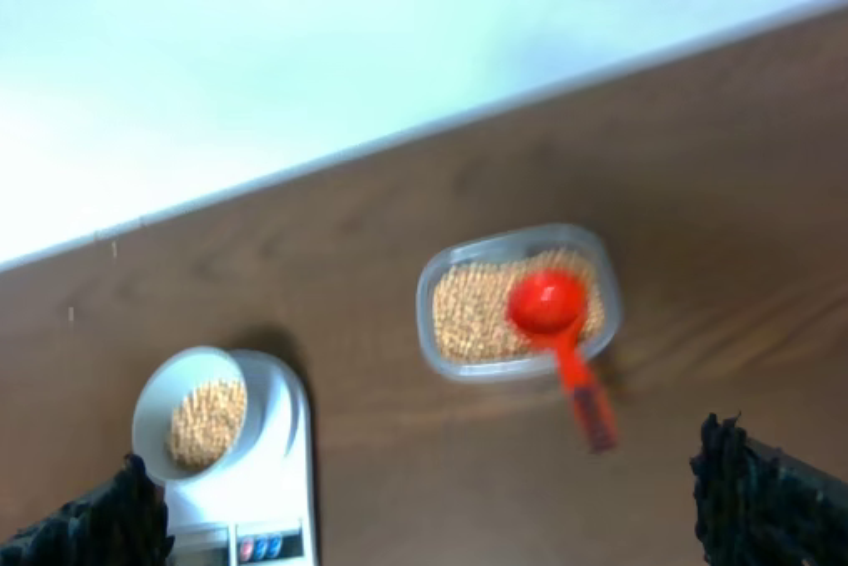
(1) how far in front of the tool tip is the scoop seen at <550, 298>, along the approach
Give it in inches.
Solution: 13.5in
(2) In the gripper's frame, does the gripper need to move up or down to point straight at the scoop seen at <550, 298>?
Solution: down
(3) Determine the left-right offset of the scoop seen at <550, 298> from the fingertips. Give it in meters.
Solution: 0.116m to the right
